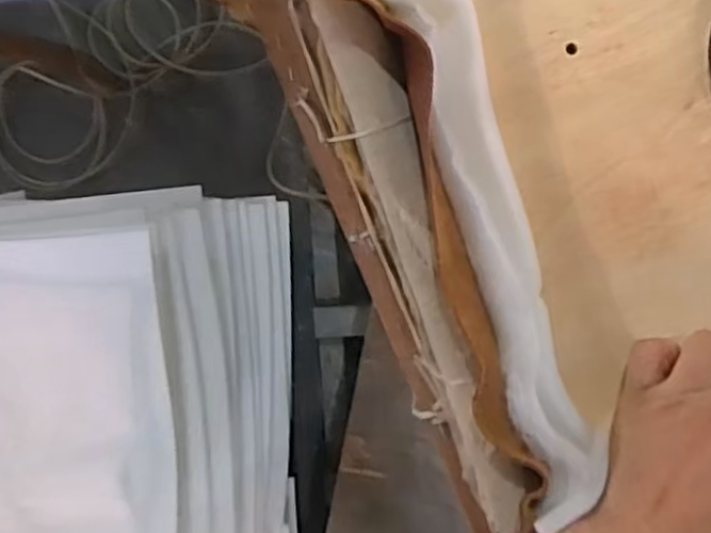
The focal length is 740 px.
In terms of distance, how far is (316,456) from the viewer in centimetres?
154.9

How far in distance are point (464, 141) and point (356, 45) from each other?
8.5cm

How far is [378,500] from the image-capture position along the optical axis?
1345mm

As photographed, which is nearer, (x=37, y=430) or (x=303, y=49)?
(x=303, y=49)

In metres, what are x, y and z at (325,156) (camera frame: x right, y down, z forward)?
(-0.019, -0.077, 0.494)

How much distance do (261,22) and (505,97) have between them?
17.6cm

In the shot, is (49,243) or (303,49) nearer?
(303,49)

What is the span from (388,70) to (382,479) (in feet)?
3.358

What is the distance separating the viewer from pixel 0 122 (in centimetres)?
158.5

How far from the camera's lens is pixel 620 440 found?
0.428 meters

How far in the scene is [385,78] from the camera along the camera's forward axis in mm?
423

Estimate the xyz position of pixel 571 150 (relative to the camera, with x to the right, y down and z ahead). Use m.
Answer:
(0.129, -0.071, 0.434)

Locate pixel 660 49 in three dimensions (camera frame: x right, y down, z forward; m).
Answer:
(0.178, -0.128, 0.415)

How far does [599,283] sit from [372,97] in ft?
0.561

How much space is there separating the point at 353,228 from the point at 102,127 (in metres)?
1.247

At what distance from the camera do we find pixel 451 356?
43.7cm

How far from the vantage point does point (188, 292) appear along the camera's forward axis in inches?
42.67

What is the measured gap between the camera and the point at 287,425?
57.00 inches

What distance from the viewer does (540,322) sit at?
41.4cm

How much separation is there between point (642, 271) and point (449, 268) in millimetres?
116
